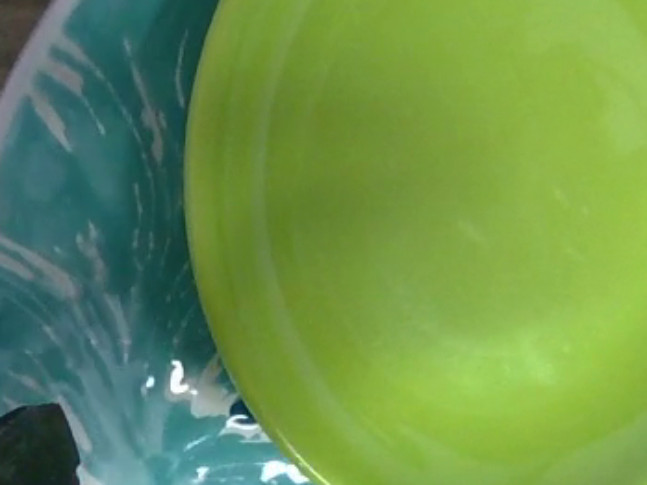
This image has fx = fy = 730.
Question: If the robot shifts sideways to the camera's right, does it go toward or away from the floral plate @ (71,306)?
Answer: away from

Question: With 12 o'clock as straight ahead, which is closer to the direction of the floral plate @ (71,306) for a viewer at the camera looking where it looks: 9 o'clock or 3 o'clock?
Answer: 9 o'clock

